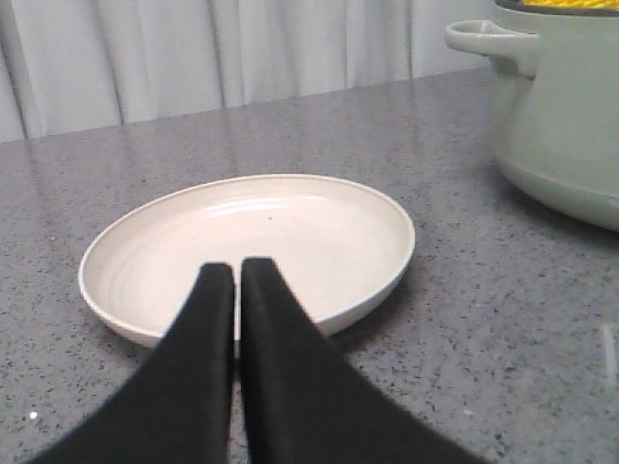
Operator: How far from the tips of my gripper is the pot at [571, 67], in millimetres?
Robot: 296 mm
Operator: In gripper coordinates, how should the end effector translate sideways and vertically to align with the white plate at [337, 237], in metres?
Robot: 0.071 m right, 0.131 m down
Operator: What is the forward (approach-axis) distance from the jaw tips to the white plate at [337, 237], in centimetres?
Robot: 25.2 cm
